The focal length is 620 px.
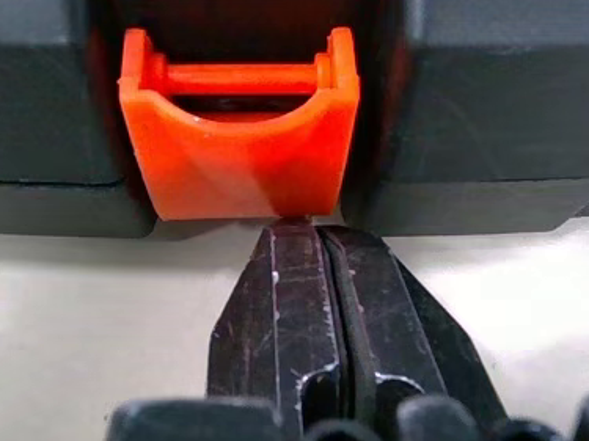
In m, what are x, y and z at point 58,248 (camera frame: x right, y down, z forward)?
(-0.042, 0.005, 0.108)

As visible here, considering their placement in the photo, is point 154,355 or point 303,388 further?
point 154,355

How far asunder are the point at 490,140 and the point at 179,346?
0.057 metres

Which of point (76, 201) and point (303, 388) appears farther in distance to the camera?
point (76, 201)

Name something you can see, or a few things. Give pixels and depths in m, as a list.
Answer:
- orange latch (241, 140): 0.070 m

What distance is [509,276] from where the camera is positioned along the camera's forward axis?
109mm

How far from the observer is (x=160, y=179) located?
79 mm

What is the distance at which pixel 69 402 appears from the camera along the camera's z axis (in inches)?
3.81

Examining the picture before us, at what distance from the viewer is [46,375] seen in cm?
9.9

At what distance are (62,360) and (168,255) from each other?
0.025 metres

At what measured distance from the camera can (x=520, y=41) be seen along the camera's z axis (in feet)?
0.212

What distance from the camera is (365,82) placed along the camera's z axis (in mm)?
78

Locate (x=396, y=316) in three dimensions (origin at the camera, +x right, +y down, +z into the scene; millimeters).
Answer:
(11, 11, 70)

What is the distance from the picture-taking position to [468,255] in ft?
0.361

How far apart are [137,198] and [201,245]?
2.2cm

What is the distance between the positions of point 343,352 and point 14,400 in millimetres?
60

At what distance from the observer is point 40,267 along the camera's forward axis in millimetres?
107
